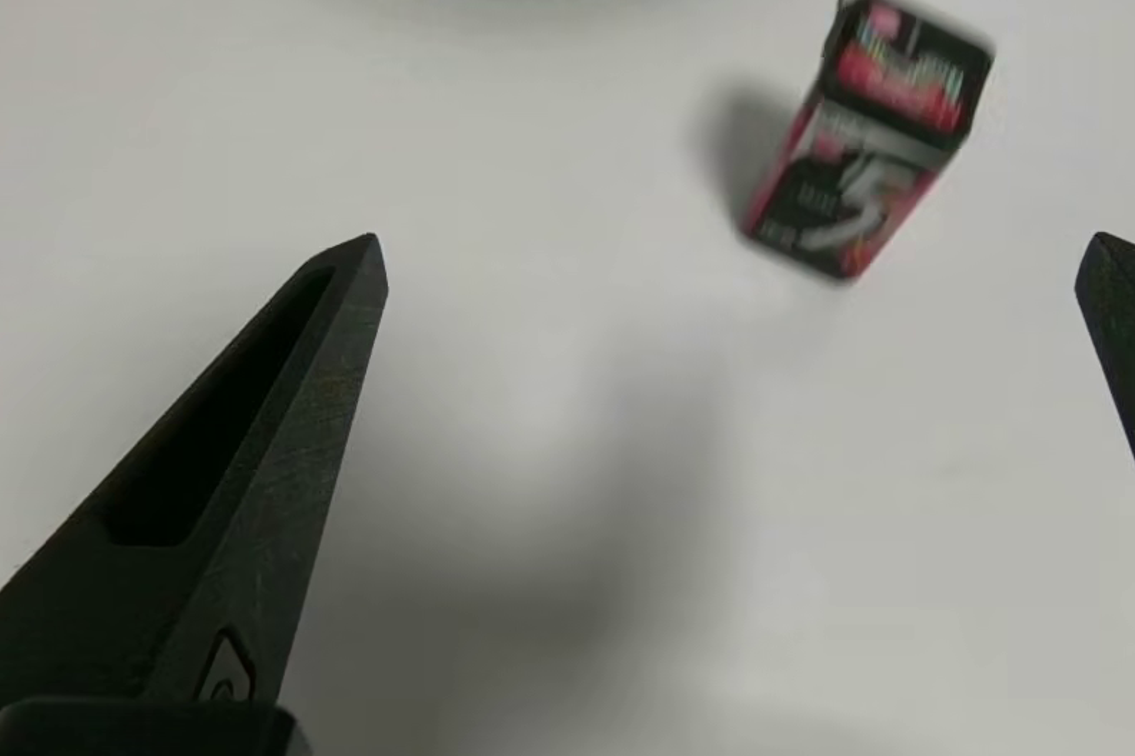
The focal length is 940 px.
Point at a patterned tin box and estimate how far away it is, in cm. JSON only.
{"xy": [868, 136], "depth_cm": 23.9}
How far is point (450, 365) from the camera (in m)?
0.250
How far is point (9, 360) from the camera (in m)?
0.226
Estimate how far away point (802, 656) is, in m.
0.230
